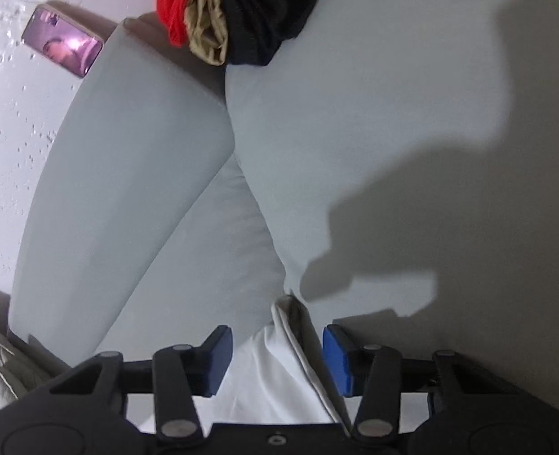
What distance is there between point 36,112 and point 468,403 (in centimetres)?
72.3

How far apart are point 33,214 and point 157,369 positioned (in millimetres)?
643

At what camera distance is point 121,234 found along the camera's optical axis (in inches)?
21.24

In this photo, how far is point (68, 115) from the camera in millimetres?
449

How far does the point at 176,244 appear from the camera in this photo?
449mm

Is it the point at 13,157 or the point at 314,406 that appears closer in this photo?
the point at 314,406

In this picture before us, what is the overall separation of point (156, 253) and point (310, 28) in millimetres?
417

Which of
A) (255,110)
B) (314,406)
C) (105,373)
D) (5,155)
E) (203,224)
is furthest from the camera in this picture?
(5,155)

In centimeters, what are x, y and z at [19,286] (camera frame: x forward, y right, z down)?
(62.3, -62.3, 12.3)

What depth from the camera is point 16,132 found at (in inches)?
19.82

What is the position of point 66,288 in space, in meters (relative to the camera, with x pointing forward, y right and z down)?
(0.608, -0.457, 0.119)

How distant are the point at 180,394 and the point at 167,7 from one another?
41.1 cm

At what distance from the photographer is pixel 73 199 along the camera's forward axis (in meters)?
0.510

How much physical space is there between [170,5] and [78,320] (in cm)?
66.5

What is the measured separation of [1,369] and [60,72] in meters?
0.744

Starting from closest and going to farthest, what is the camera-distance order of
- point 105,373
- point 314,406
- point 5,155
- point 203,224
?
point 105,373
point 314,406
point 203,224
point 5,155

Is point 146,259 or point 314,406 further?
point 146,259

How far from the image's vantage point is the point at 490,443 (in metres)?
0.044

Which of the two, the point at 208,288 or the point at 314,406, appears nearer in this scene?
the point at 314,406

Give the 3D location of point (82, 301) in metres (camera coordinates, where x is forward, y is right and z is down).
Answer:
(0.620, -0.421, 0.148)

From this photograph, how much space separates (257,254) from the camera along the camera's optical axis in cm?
30.2

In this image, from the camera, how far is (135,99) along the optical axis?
17.07 inches

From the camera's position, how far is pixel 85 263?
57.3cm
